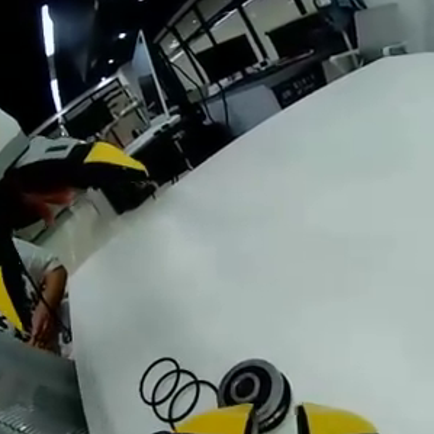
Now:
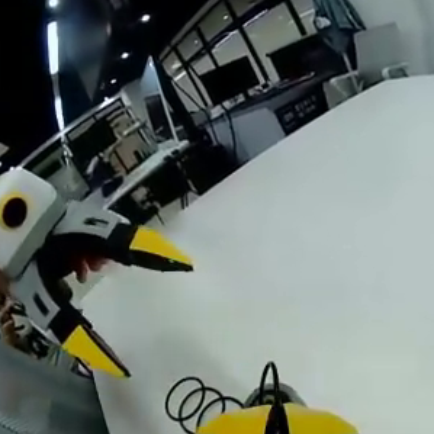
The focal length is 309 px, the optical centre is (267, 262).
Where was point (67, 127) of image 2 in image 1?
[64, 108]
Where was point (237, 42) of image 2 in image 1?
[236, 21]
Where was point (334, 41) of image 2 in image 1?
[335, 19]
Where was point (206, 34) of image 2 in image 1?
[205, 13]
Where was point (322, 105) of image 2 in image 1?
[321, 81]
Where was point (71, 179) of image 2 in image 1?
hidden
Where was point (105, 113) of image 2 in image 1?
[102, 94]
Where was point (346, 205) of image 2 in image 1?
[340, 175]
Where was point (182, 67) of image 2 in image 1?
[180, 47]
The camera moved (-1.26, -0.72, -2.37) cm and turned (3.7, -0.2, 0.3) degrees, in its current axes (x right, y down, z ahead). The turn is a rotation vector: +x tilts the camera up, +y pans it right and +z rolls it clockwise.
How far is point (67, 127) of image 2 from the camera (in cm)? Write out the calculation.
Same point in image 1: (64, 108)
Lens distortion: too large to triangulate
Depth by eye ~ 425.0 cm
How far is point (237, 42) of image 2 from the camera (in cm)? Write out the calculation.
Same point in image 1: (236, 21)
Lens distortion: too large to triangulate
Depth by eye ~ 355.1 cm
